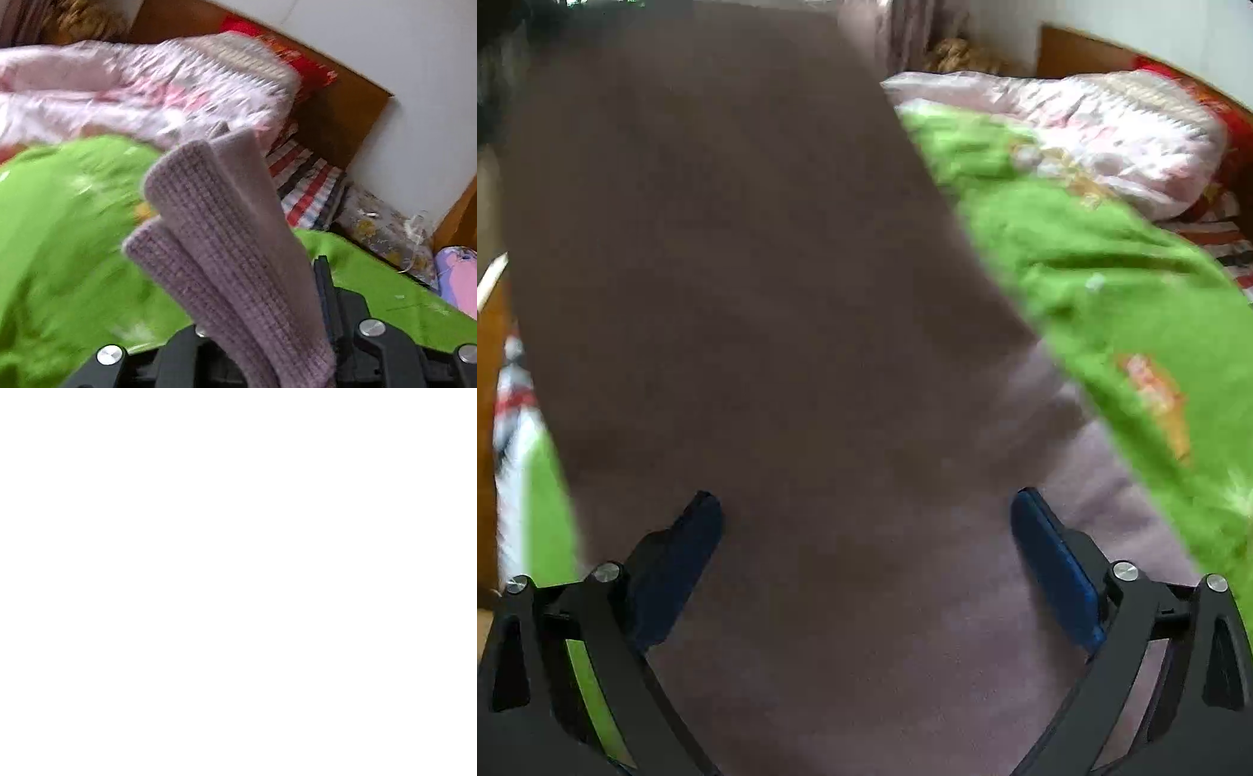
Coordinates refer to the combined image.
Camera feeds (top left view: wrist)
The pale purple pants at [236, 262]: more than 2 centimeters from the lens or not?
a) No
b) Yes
b) Yes
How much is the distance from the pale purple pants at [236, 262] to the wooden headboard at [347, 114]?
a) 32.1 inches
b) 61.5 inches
b) 61.5 inches
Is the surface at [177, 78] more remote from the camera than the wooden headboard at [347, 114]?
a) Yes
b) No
b) No
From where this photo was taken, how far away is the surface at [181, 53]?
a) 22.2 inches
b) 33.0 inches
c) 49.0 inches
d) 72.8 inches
c) 49.0 inches
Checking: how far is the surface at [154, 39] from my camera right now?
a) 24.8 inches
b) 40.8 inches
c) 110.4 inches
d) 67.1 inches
d) 67.1 inches
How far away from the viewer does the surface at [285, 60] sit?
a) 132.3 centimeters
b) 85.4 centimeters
a) 132.3 centimeters
